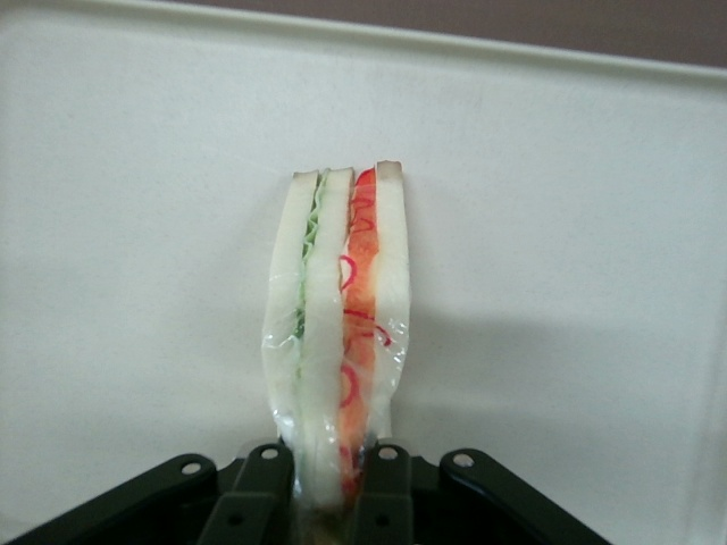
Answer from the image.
> Checking: how far is the flat cream-beige plastic tray at (591, 227) from the point at (549, 176)? Round it. Write numbers in words.
three centimetres
> Give the depth of the point at (592, 315) relative to the camera. Round it. Write numbers in words.
twenty-one centimetres
> Any idea how far the point at (504, 203) is from the point at (350, 379)? Round it. Write numbers in words.
twelve centimetres
> Compute the depth of the point at (264, 401) in camera coordinates. Round it. Write numbers in words.
twenty-one centimetres
